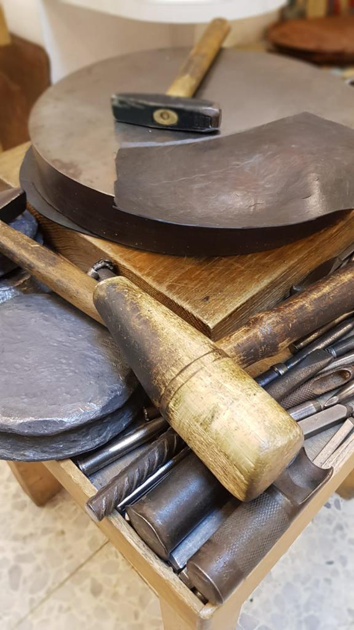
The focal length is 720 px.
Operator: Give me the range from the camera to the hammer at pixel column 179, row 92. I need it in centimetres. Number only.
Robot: 77
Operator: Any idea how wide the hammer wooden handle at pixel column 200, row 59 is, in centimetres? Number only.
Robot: 3
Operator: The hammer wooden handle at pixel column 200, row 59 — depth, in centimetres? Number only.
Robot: 83
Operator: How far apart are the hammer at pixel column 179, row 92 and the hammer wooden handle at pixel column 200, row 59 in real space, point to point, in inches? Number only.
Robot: 3
